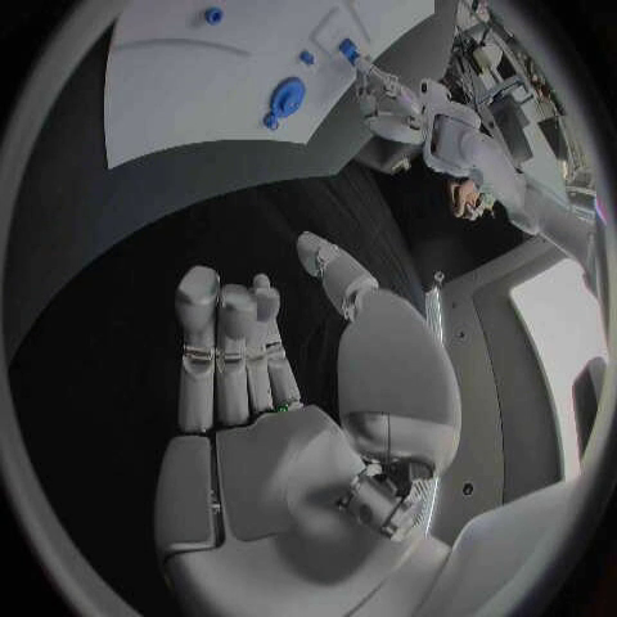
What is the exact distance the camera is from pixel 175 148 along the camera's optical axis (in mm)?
146

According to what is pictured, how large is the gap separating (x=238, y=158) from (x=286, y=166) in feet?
0.60

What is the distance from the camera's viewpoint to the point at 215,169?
236mm

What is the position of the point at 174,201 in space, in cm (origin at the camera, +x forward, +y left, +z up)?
(21.7, 21.4, 14.0)

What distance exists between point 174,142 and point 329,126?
373 mm

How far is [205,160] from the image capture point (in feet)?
0.66

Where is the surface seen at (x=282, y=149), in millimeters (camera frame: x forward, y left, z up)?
(326, 48, 283)

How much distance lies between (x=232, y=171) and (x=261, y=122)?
0.10 meters

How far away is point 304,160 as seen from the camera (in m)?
0.44

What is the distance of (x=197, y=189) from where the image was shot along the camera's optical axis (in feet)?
0.80

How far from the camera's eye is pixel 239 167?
0.28m

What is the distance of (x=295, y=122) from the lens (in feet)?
0.86

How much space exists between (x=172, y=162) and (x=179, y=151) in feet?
0.06

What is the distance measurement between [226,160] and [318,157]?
34.9 cm

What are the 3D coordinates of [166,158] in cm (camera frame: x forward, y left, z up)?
(14.7, 17.6, 15.2)

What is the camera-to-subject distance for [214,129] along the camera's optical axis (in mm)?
165

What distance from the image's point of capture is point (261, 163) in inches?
12.70

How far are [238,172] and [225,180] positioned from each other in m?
0.03
